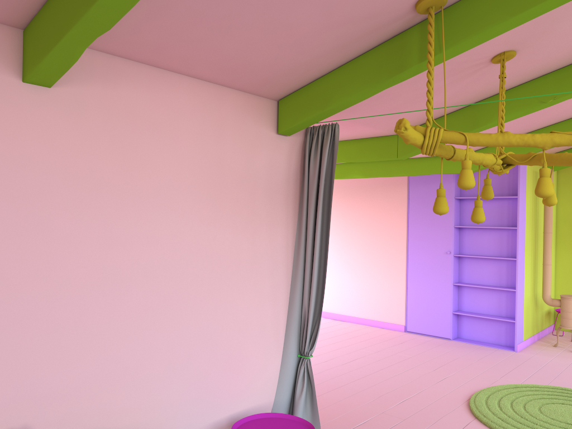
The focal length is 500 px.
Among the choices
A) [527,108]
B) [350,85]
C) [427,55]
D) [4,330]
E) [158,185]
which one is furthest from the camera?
[527,108]

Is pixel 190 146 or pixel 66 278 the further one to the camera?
pixel 190 146

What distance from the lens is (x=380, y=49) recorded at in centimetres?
349

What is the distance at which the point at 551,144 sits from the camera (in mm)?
2793

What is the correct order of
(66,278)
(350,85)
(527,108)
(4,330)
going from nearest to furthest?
(4,330) < (66,278) < (350,85) < (527,108)

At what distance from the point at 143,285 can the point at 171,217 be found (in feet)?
1.63

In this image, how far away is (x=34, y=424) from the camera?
8.94 ft

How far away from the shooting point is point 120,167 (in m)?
3.09

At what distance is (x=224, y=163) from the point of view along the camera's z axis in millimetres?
3731

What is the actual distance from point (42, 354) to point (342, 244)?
7.25m

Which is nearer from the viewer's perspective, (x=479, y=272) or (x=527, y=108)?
(x=527, y=108)

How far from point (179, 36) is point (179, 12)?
240mm

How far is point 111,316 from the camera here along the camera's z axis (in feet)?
10.0

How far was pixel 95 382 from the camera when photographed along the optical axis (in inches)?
118

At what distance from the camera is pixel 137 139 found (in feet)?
10.4

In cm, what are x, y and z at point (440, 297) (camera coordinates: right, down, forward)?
(256, 128, 823)

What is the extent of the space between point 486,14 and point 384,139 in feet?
9.12

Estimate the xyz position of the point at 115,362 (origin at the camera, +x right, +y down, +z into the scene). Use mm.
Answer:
(-1062, 884, 3082)

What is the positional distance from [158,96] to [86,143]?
2.03ft

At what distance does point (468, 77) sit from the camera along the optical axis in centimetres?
438

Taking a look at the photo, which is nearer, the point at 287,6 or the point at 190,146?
the point at 287,6

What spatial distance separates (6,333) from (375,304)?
7.23 metres

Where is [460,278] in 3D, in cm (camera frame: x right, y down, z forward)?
(291, 97, 827)
